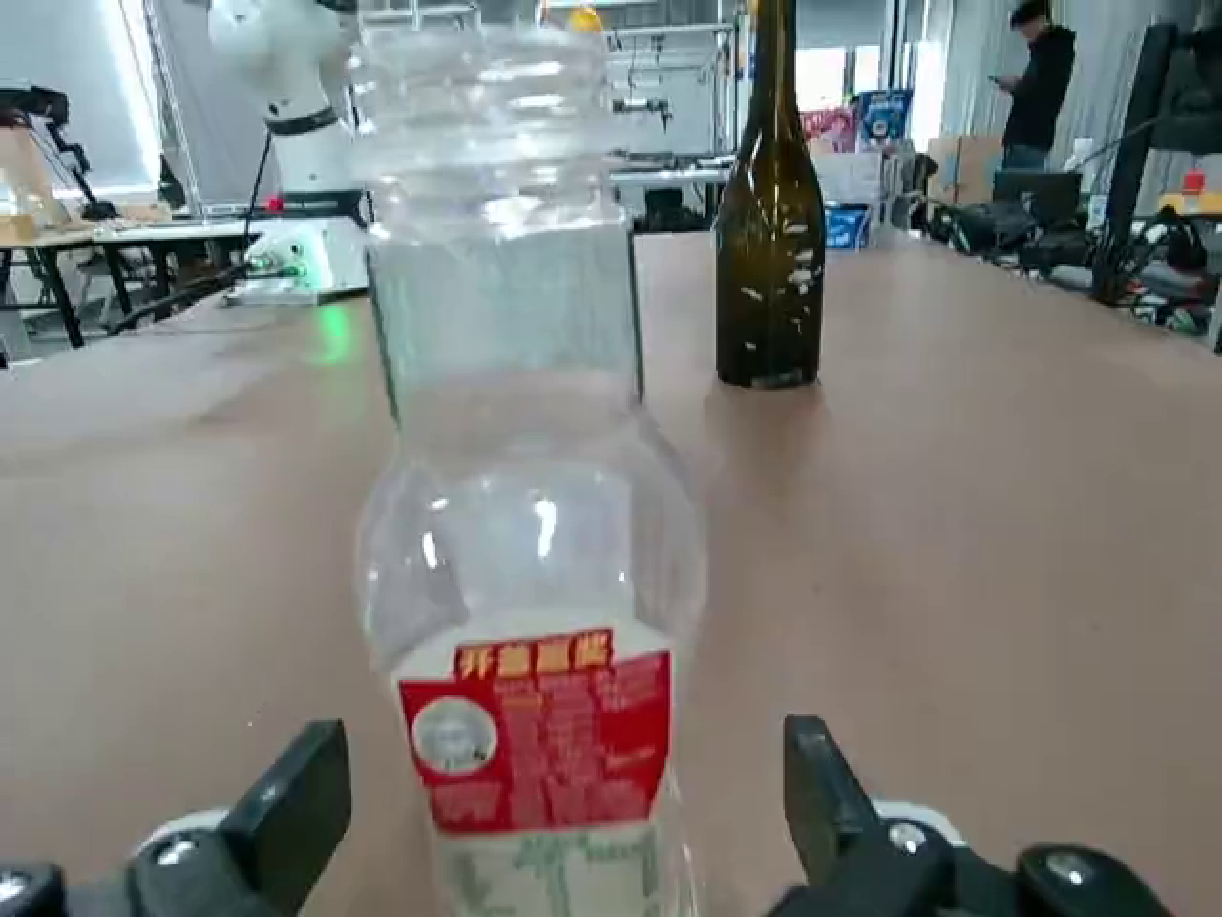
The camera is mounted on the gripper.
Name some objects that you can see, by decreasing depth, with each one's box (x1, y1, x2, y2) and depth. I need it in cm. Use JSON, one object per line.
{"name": "blue snack bag", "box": [857, 90, 913, 149], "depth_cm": 130.8}
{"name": "blue snack bag", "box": [825, 204, 871, 250], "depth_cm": 129.3}
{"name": "dark green glass bottle", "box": [716, 0, 827, 388], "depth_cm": 55.3}
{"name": "clear plastic bottle", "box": [357, 8, 706, 917], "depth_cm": 10.8}

